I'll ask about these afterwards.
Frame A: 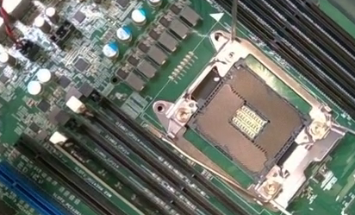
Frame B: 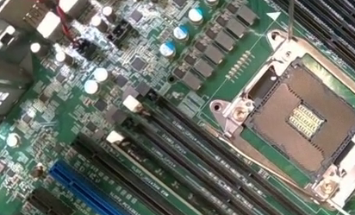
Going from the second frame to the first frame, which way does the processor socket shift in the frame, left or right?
left
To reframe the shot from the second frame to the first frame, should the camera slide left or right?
right
